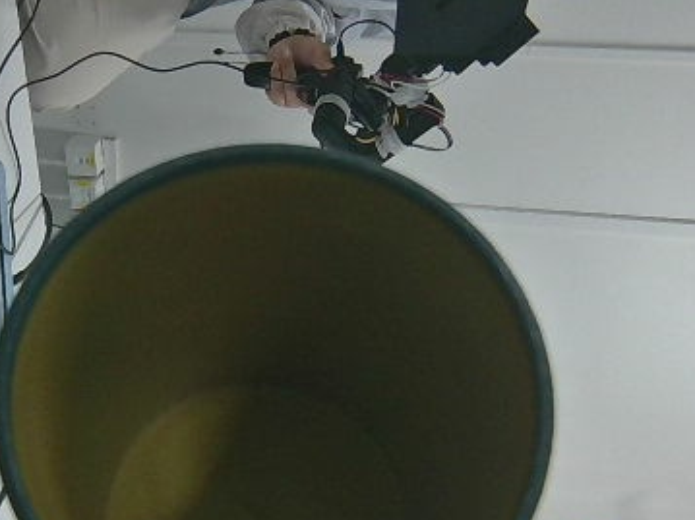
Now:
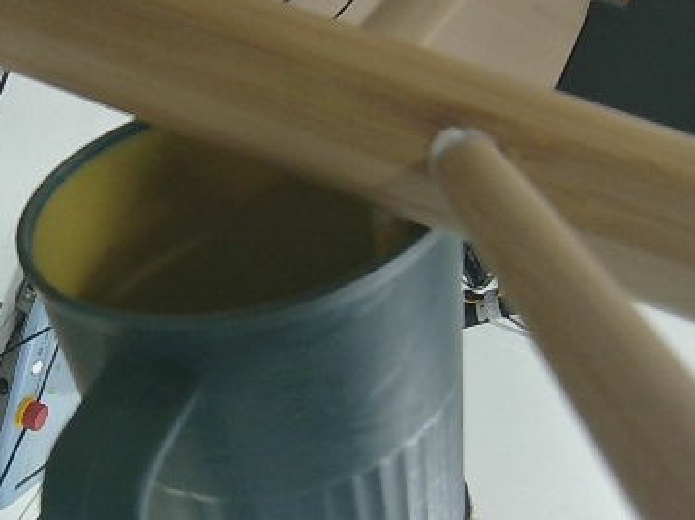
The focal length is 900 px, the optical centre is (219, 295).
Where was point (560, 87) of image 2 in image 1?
out of view
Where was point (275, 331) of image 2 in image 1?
moved
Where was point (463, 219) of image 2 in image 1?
moved
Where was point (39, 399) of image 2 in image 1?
out of view
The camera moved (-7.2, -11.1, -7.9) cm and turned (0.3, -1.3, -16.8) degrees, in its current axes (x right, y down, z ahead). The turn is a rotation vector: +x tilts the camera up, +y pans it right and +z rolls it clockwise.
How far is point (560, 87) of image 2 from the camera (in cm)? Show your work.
Match in image 1: out of view, so can't triangulate
Estimated depth ≈ 88.1 cm
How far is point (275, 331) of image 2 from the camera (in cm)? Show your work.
Match in image 1: it moved, so can't triangulate
Estimated depth ≈ 13.2 cm
